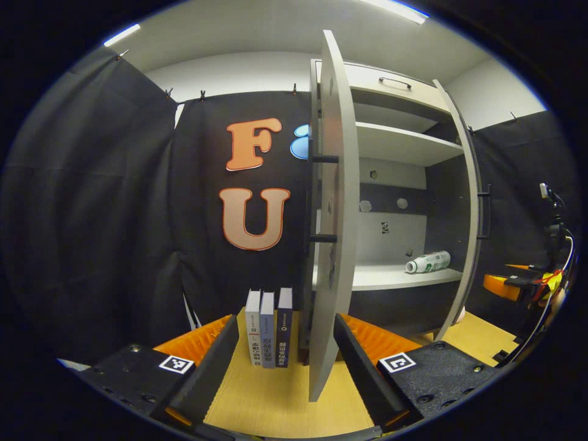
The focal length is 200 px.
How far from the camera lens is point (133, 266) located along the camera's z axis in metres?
0.544

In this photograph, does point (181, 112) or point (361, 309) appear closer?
point (361, 309)

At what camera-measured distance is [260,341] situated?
0.429 m

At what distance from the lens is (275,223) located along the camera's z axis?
2.733ft

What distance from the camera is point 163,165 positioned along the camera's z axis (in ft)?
2.304

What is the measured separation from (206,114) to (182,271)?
896mm

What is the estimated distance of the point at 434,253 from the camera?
0.516 meters

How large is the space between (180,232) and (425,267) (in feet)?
3.102

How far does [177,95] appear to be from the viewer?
0.744 m

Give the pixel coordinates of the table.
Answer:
[275, 398]

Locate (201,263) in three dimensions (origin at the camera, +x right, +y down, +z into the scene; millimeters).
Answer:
(-416, 218, 797)

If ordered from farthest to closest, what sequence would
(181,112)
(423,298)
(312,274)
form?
1. (181,112)
2. (423,298)
3. (312,274)

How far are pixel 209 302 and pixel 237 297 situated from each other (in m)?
0.150

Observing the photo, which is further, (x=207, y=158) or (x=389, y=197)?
(x=207, y=158)

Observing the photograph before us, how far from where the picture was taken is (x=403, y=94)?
1.314 feet

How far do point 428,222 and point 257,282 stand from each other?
81.0cm

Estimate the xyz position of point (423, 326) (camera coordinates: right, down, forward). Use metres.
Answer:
(0.425, 0.383, 0.441)

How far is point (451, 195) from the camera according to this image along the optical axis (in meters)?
0.525
